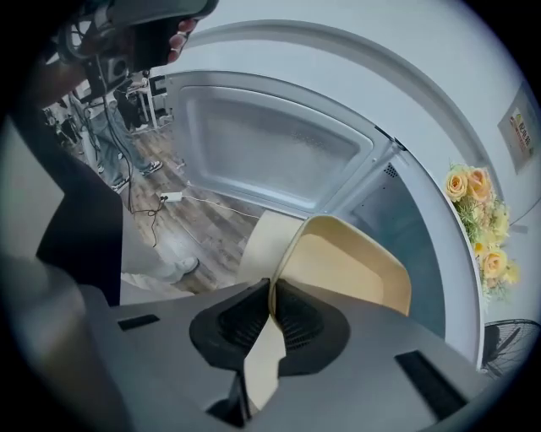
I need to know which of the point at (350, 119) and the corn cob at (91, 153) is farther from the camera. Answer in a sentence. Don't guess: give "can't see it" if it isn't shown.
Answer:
can't see it
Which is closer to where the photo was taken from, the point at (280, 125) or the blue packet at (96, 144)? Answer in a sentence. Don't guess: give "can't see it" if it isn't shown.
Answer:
can't see it
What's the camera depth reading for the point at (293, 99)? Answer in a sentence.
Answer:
Measured from the camera, the point at (293, 99) is 4.7 inches away.
